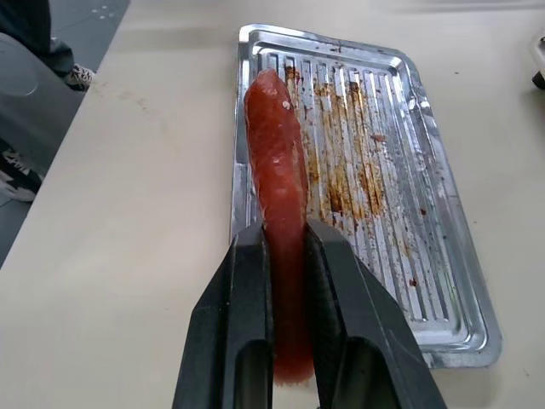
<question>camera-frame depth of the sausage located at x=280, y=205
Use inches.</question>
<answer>3.5</answer>
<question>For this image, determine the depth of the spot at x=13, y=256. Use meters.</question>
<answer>0.146</answer>
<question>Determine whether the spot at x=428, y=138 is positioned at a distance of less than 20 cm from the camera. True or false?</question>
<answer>False</answer>
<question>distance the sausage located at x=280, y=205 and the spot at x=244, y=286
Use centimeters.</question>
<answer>2.8</answer>
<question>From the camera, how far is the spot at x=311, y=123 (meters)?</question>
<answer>0.239</answer>
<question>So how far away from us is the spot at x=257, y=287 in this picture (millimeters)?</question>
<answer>66</answer>
